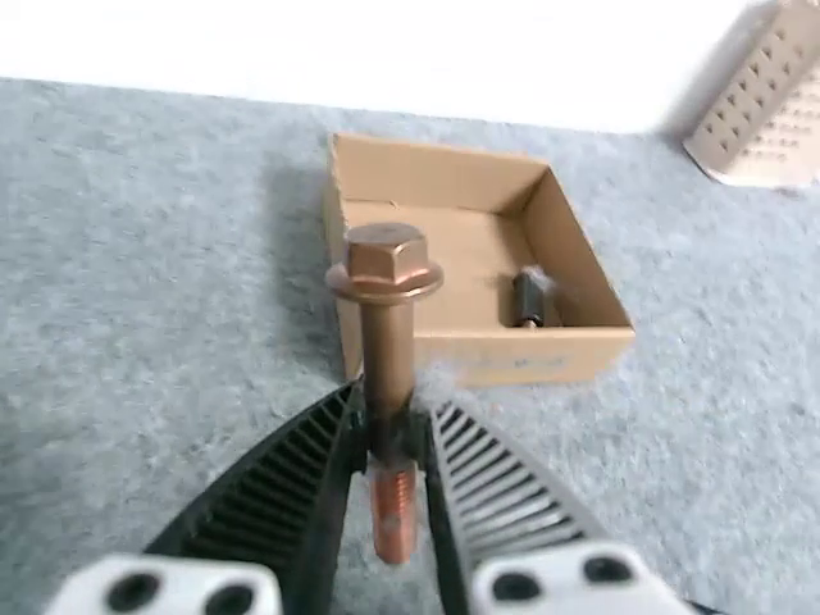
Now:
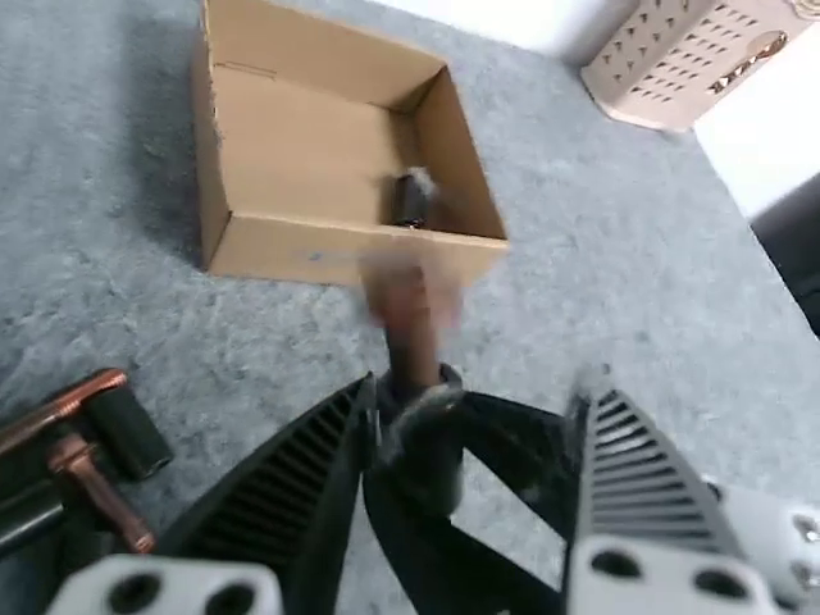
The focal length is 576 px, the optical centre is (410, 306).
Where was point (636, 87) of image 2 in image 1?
[745, 150]
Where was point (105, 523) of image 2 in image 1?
out of view
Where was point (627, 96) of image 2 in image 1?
[737, 160]
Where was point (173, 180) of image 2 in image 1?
[315, 306]
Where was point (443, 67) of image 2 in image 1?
[546, 169]
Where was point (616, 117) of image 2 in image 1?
[729, 182]
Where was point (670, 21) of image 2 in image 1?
[773, 84]
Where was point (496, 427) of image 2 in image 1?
moved
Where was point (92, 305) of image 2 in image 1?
[259, 427]
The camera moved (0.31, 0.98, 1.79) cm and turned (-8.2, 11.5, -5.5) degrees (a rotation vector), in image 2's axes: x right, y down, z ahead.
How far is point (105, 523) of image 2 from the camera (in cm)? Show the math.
Same point in image 1: out of view, so can't triangulate
Depth by eye ≈ 20.3 cm
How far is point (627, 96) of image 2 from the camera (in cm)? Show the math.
Same point in image 1: (737, 160)
Lens distortion: small
Without the rotation = (737, 160) rotated by (8.2, -11.5, 5.5) degrees = (623, 112)
Shift in y = 112 - 96 = 16 px
Pixels from centre = 112 - 306 = -194 px
Depth = (focal length * move down - pixels from centre * move ahead) / shift = (576 * 0.98 - (-194) * 1.79) / 16 = (564.48 - (-347.26)) / 16 = 911.74 / 16 = 57.0 cm
